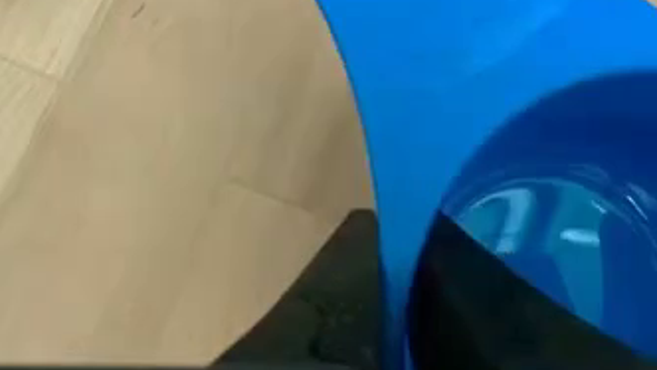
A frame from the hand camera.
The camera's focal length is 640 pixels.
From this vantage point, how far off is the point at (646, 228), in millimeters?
132 millimeters
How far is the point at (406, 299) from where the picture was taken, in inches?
3.4 inches
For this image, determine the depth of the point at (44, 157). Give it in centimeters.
15.4 centimeters
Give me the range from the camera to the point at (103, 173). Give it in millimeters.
154 millimeters
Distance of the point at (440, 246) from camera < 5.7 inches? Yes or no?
Yes
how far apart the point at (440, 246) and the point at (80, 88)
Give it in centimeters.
10.7 centimeters
